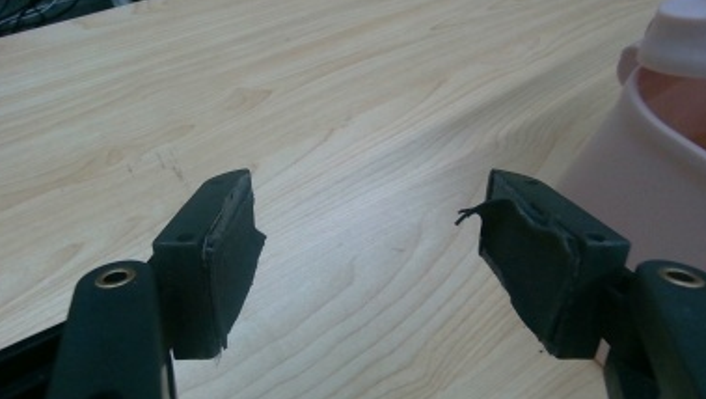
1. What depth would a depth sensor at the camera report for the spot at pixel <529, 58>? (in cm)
37.3 cm.
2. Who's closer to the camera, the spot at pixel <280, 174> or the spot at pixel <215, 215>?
The spot at pixel <215, 215>.
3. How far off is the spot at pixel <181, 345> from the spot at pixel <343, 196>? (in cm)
19.3 cm.
